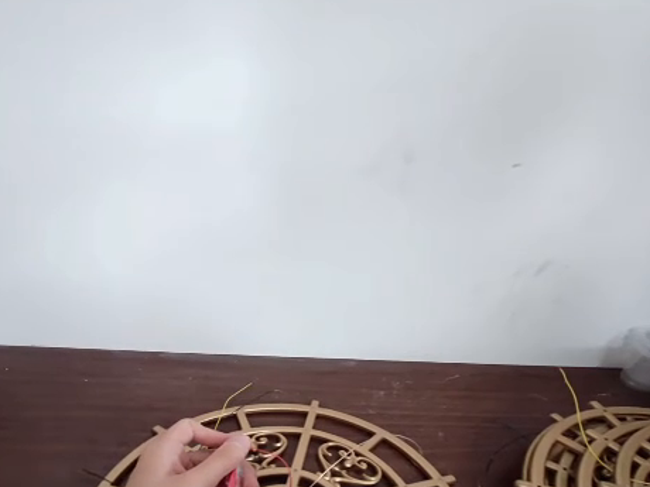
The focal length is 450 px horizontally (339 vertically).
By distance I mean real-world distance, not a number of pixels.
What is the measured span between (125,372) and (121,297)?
10.0cm

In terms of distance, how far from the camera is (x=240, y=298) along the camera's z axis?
0.41 m

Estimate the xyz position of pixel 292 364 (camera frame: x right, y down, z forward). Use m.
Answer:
(-0.035, 0.170, 0.460)

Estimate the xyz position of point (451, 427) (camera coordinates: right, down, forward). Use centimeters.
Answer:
(11.8, 22.1, 37.9)

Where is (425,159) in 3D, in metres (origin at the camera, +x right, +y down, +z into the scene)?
(0.072, -0.076, 0.361)

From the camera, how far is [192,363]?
0.44 m

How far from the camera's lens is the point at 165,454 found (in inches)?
9.38

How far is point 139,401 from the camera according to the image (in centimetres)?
37.2

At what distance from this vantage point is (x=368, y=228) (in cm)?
38.6

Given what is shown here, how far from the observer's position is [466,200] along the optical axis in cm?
37.7

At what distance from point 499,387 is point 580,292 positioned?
0.15 m

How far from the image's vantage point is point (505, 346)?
491 mm

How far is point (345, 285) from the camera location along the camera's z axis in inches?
16.27

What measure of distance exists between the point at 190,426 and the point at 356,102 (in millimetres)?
317

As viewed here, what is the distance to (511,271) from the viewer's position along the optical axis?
42.4cm
